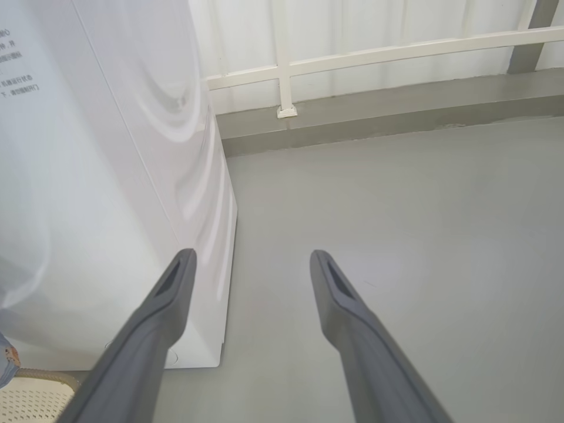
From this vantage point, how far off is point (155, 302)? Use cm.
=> 7.5 centimeters
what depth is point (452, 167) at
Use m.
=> 0.870 meters
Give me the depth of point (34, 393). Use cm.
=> 35.6 centimeters
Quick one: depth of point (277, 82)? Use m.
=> 1.120 meters
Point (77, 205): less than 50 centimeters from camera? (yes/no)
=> Yes
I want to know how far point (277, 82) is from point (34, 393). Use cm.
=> 112.6 centimeters
